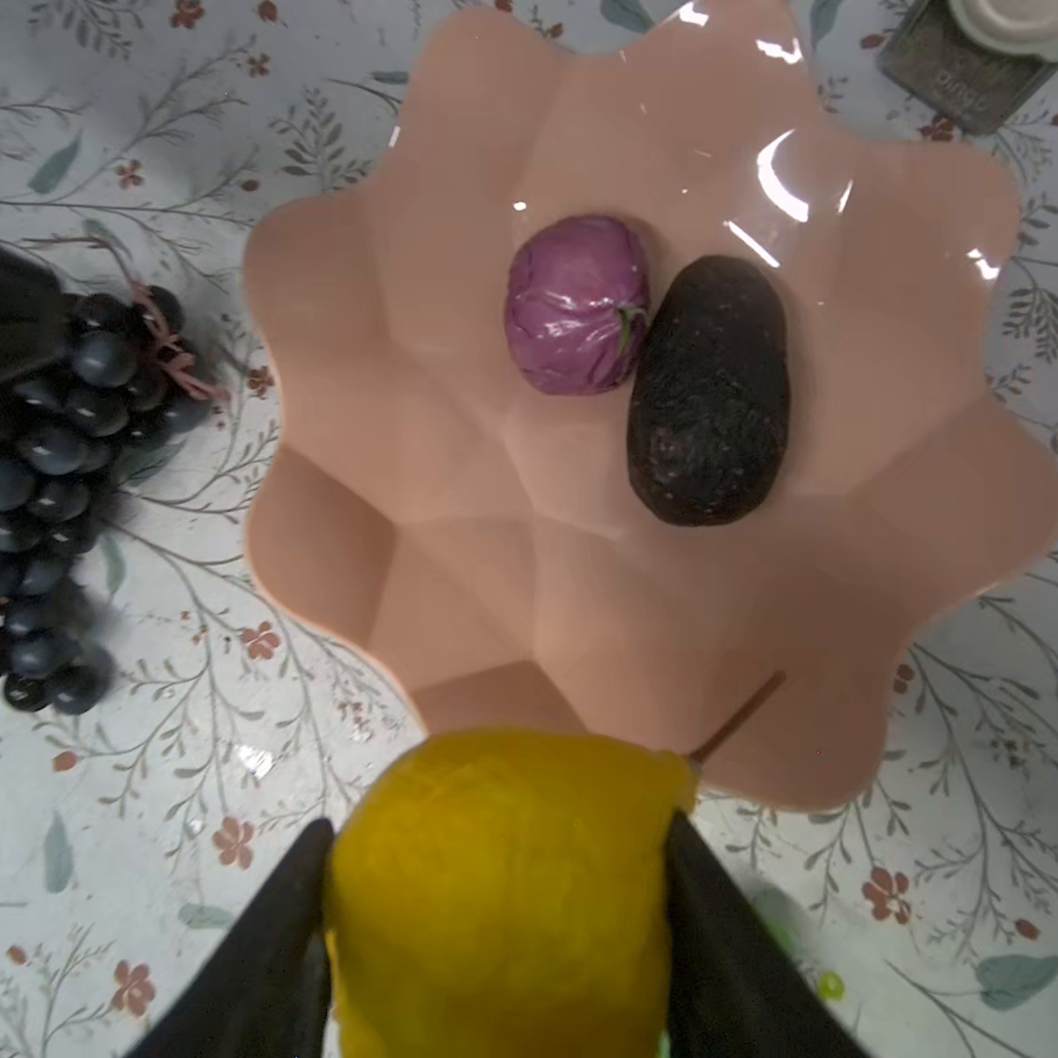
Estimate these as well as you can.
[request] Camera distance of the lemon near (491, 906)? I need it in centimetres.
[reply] Approximately 7.1 centimetres.
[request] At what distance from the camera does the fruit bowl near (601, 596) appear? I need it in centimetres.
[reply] I'd say 22.5 centimetres.
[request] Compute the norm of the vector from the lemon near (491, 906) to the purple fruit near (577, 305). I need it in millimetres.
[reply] Estimated: 165 millimetres.
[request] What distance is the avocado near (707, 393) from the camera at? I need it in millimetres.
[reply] The depth is 186 millimetres.
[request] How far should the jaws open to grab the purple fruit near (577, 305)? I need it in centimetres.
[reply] roughly 4.8 centimetres
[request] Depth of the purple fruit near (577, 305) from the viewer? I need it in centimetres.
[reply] I'd say 19.4 centimetres.
